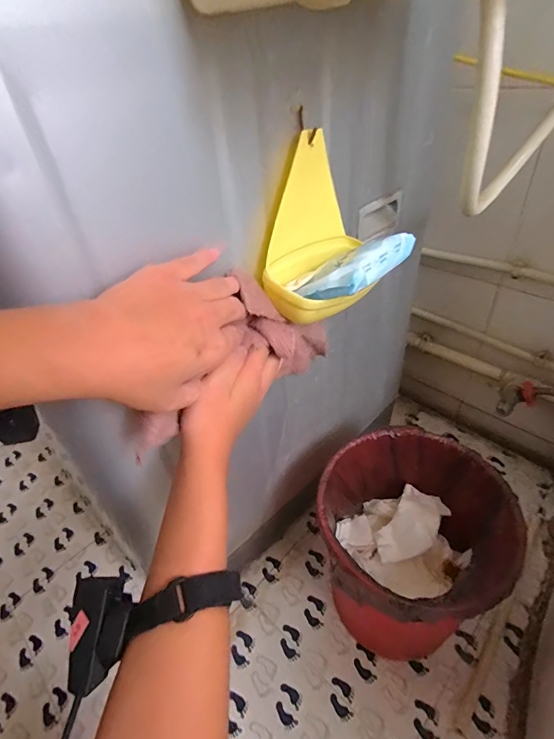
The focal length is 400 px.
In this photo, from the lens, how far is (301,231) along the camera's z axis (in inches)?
15.90

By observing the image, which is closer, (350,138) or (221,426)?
(221,426)

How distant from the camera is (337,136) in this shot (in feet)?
1.277

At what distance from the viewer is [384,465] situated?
2.019 feet

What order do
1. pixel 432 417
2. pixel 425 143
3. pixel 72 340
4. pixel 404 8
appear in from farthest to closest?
pixel 432 417
pixel 425 143
pixel 404 8
pixel 72 340

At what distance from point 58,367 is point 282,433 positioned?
37.0 centimetres

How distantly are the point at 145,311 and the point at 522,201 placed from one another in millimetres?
625

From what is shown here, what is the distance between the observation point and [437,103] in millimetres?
481

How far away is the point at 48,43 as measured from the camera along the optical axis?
20.8 centimetres

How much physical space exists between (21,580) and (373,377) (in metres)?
0.722

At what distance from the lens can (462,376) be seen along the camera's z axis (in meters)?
0.884

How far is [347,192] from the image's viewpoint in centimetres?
44.2

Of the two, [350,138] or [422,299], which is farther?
[422,299]

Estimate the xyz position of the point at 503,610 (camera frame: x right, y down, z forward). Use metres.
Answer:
(0.354, 0.376, 0.623)

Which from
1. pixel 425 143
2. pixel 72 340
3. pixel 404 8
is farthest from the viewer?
pixel 425 143

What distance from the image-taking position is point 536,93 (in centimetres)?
51.3

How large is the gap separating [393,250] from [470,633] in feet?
1.940

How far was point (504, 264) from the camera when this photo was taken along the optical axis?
0.666m

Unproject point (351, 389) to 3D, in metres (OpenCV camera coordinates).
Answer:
(0.118, 0.032, 0.631)

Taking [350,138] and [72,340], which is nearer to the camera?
[72,340]

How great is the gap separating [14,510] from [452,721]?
851mm

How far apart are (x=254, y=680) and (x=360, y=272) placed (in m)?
0.600

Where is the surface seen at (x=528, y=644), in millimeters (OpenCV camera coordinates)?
(375, 409, 594)
